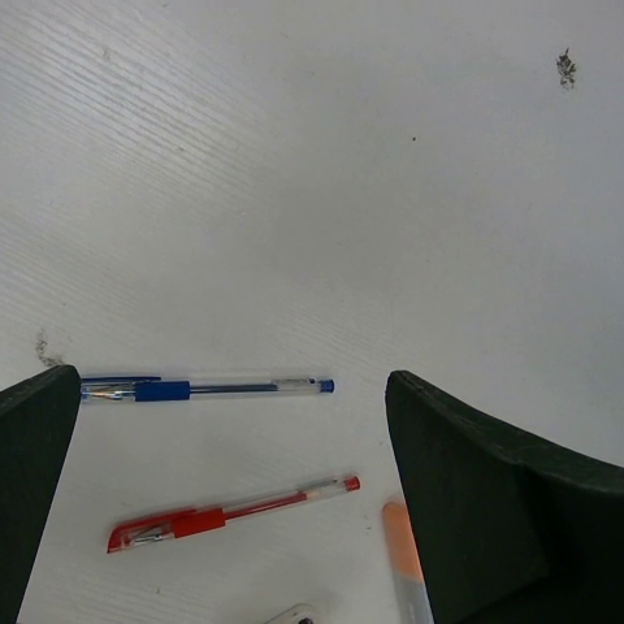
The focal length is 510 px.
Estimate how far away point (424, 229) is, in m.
0.304
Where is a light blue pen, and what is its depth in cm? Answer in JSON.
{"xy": [107, 389], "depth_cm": 26.7}
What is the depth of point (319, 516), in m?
0.304
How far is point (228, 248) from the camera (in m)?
0.278
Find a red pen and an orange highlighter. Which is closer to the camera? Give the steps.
Red pen: at (182, 523), depth ≈ 28.2 cm
Orange highlighter: at (411, 588), depth ≈ 32.4 cm
Depths: 28.2 < 32.4
Closer to the camera: red pen
